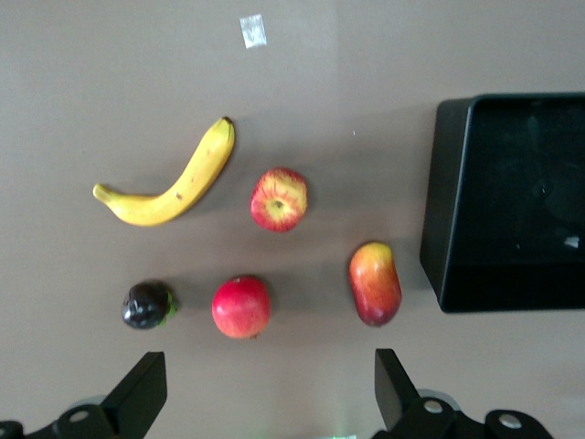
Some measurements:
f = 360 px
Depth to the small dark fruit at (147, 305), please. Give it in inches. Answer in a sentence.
That's 18.4 in.
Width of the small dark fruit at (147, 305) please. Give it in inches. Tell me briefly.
3.0 in wide.
